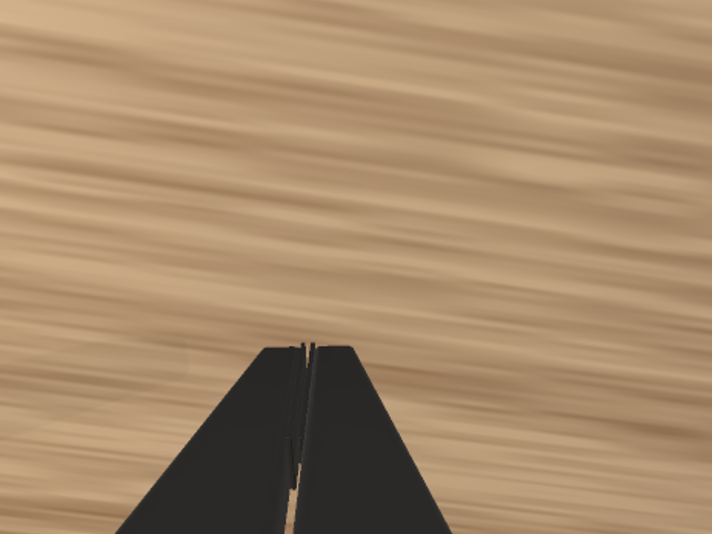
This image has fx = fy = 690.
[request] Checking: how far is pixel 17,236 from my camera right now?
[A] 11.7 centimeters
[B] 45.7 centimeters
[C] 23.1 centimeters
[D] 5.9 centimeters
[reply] A
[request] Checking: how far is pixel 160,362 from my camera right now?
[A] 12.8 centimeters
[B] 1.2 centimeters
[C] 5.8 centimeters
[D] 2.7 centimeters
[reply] A
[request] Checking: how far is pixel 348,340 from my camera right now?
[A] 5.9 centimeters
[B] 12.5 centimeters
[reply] B
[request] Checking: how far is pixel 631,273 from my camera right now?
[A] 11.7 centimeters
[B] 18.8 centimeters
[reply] A
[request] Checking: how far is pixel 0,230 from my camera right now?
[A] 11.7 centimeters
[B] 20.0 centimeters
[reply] A
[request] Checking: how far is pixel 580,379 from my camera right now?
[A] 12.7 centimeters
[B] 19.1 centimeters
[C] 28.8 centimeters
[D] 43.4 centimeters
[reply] A
